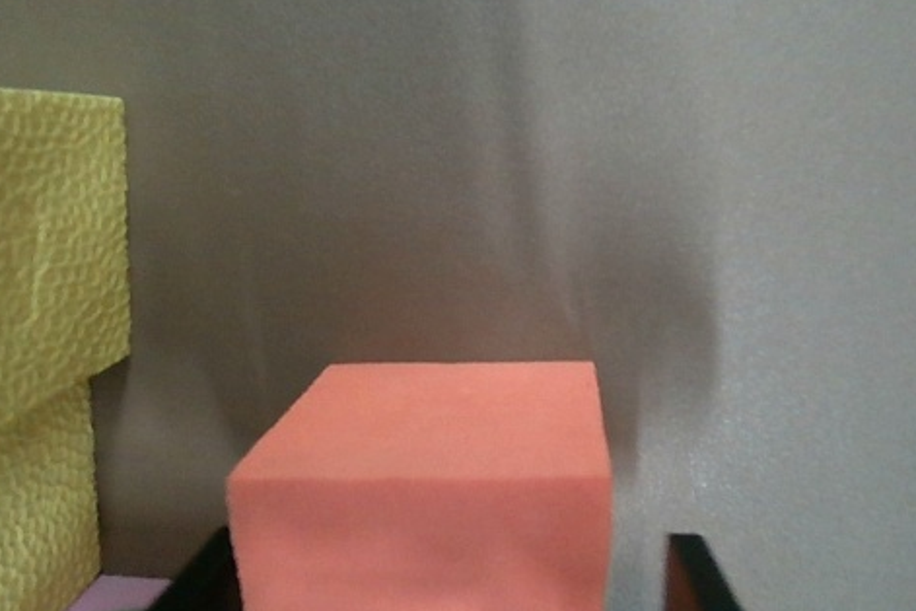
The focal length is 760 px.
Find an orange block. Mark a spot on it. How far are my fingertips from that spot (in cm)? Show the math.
Where the fingertips would meet: at (462, 577), depth ≈ 16.4 cm
Orange block: at (422, 506), depth ≈ 11.4 cm
Ahead = object depth - fingertip depth = 11.4 - 16.4 = -5.0 cm
Right of the fingertips ≈ -0.3 cm
Down from the fingertips ≈ -3.0 cm
Distance = √(ahead² + right² + down²) = √((-5.0)² + (-0.3)² + (-3.0)²) = 5.8 cm
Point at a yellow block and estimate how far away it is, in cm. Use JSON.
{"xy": [4, 187], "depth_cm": 12.9}
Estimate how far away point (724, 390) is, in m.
0.172
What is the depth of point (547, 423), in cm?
13.4
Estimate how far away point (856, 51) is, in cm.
15.6
